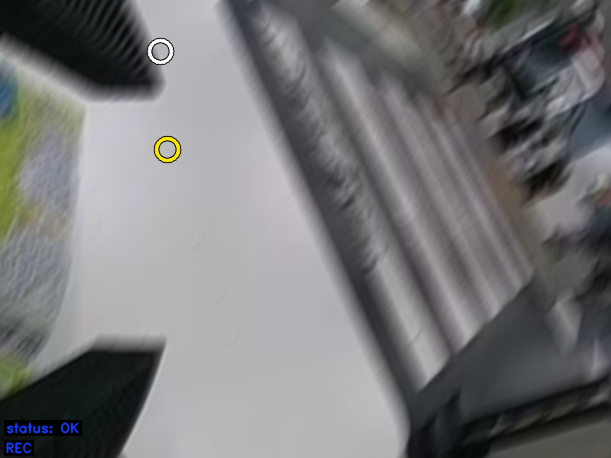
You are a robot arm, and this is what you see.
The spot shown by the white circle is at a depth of 21.0 inches.
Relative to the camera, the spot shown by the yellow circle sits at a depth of 18.5 inches.
